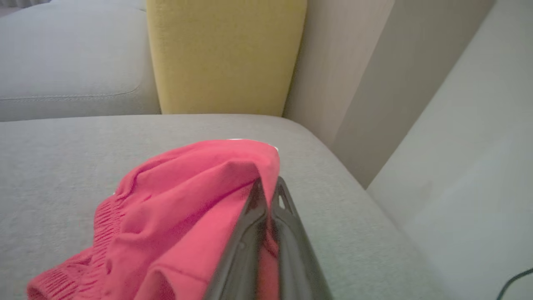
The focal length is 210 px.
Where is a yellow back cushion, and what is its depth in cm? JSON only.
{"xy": [225, 54], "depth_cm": 39.3}
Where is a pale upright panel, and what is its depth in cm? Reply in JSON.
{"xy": [437, 124], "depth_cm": 41.5}
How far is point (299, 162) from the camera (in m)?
0.303
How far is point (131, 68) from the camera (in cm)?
52.3
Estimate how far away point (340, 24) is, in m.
0.347
